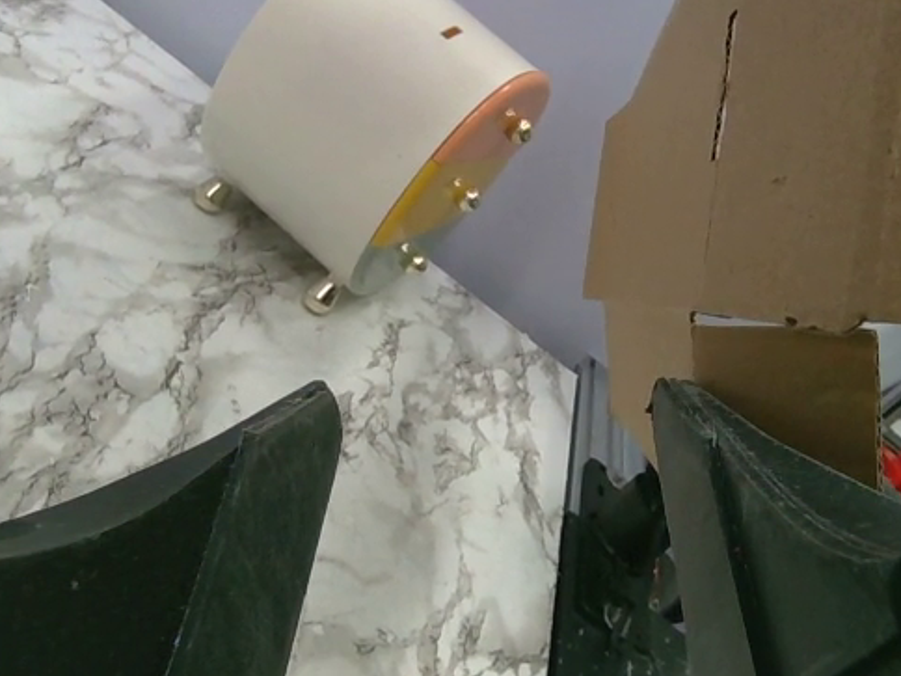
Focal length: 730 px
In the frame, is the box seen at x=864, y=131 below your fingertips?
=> No.
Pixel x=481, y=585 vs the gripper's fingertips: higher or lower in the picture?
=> Pixel x=481, y=585 is lower in the picture.
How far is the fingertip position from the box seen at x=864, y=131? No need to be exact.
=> The gap is 8 cm.
